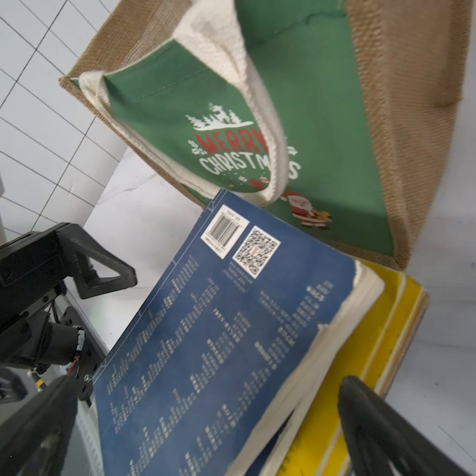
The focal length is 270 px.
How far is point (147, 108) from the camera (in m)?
0.204
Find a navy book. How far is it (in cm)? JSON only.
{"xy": [258, 301], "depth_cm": 14.7}
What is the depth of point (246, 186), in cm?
27.3
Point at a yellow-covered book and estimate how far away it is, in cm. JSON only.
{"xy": [309, 448], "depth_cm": 14.0}
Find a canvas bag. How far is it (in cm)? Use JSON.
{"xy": [290, 103], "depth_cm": 15.2}
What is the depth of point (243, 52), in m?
0.114
